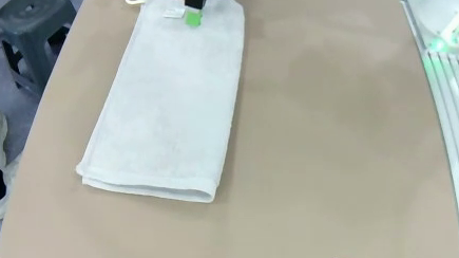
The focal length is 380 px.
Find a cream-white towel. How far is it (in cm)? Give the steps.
Location: (170, 98)
Edge pixels: (113, 84), (235, 107)
Apparent span = √((235 − 113)² + (107 − 84)²) = 124 px
Real span ≈ 17.6 cm
Distance from the camera = focal length × real span / apparent span = 380 × 17.6 / 124 = 53.9 cm
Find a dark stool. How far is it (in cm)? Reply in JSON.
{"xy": [37, 14], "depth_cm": 124.8}
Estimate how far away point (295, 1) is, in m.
0.623
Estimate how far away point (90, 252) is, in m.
0.420
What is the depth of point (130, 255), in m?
0.421
